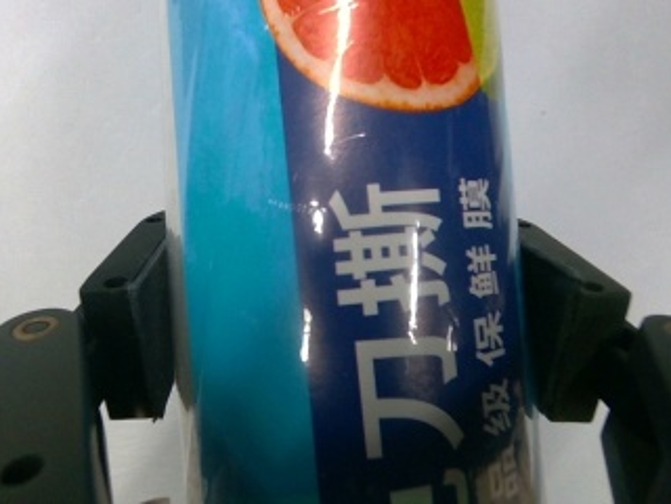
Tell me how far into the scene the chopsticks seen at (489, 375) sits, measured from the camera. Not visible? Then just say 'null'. null
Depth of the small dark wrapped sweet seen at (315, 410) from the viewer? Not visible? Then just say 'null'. null
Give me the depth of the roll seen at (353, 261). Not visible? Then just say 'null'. 67 mm
